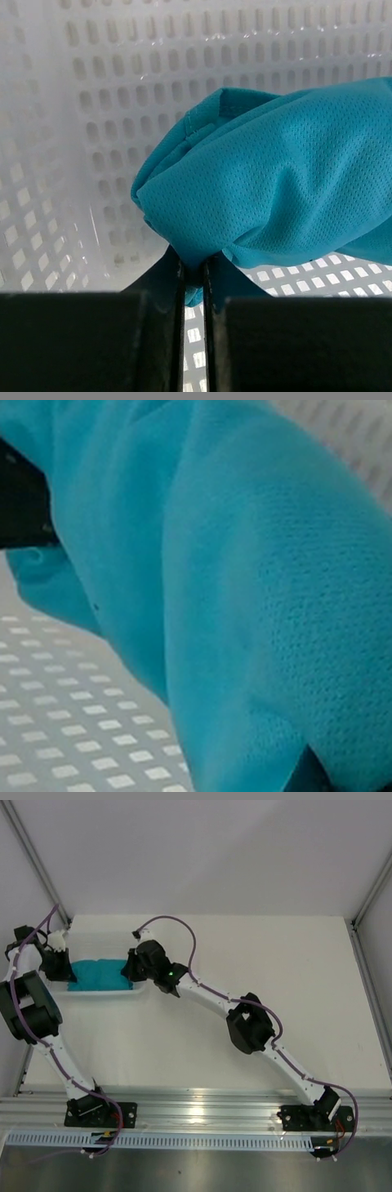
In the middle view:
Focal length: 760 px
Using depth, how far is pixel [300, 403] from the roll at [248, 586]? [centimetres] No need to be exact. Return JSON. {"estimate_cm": 20}
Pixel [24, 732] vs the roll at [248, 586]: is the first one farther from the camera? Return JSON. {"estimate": true}
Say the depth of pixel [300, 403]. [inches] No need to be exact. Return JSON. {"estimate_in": 13}
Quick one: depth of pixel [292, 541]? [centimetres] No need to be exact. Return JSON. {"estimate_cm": 14}
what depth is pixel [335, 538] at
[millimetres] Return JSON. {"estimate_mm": 137}
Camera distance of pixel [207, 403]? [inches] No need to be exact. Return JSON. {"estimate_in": 7}
